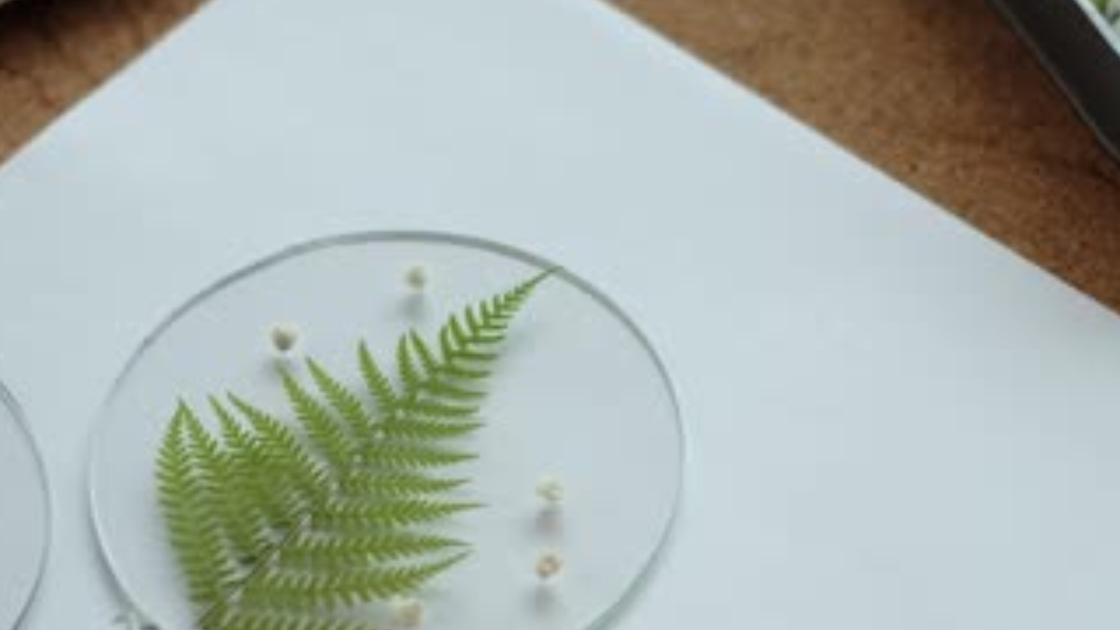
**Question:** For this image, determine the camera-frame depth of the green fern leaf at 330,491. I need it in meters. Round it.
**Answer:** 0.68m

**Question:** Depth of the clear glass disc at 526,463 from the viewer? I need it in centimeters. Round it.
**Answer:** 69cm

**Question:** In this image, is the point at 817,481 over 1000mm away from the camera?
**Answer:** no

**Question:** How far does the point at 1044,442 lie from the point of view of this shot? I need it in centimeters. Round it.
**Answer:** 69cm

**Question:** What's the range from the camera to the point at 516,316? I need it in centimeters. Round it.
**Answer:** 71cm

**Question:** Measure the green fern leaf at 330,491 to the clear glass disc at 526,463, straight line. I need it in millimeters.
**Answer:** 38mm

